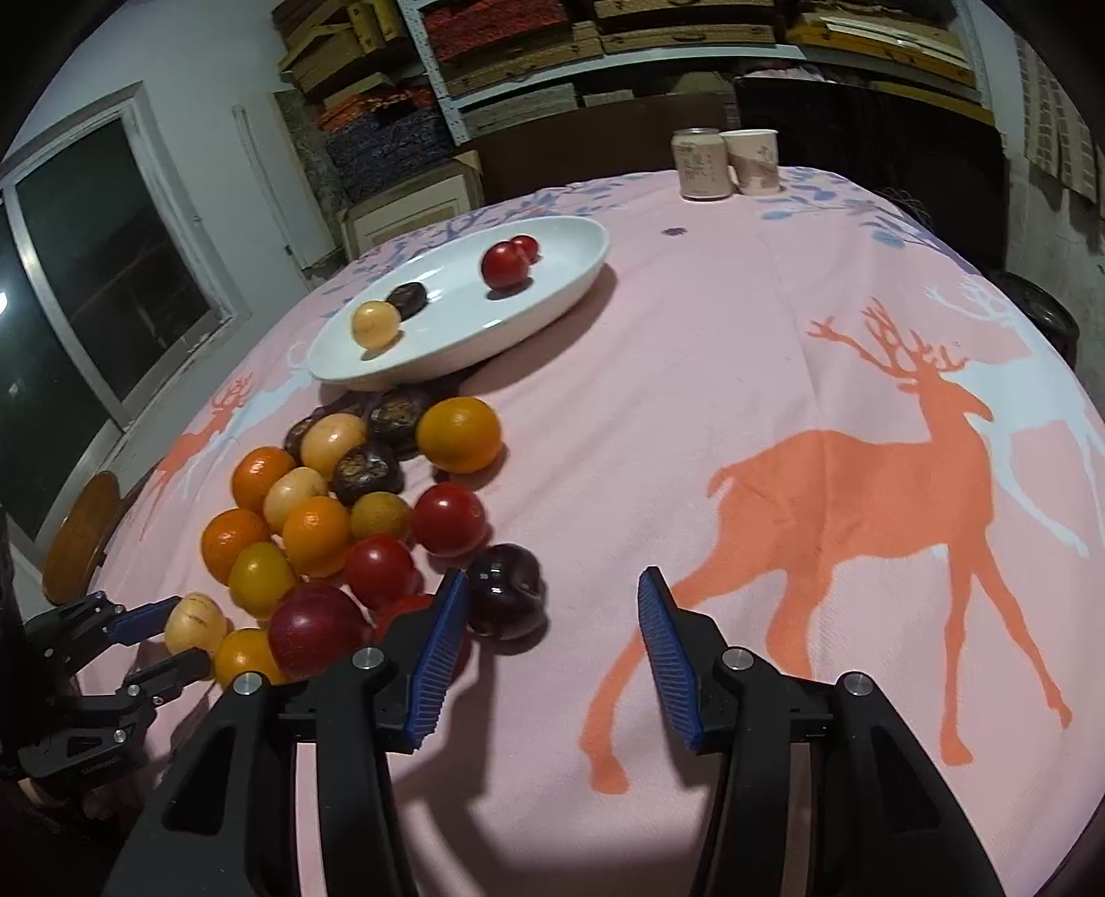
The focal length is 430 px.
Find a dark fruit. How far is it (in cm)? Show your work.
Location: (504, 574)
Edge pixels: (504, 543), (508, 639)
Size in the image = sqrt((508 - 504)^2 + (639 - 543)^2) = 96 px
True size: about 3.1 cm
Depth = focal length * true size / size in the image = 430 * 3.1 / 96 = 13.9 cm
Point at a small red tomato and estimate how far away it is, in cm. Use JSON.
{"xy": [447, 521], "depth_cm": 15.2}
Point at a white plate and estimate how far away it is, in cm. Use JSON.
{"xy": [423, 353], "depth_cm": 21.4}
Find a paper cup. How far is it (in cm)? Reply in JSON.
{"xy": [753, 150], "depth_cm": 34.9}
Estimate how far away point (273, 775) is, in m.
0.04
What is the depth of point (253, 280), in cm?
112.6
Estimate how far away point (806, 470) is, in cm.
14.2
